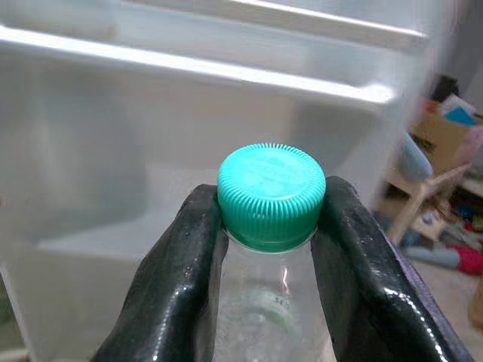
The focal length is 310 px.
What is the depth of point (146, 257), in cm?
6.7
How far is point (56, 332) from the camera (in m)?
0.41
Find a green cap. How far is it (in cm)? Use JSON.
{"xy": [270, 184], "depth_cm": 8.1}
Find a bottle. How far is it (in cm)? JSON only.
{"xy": [264, 211], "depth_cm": 7.6}
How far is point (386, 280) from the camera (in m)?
0.06
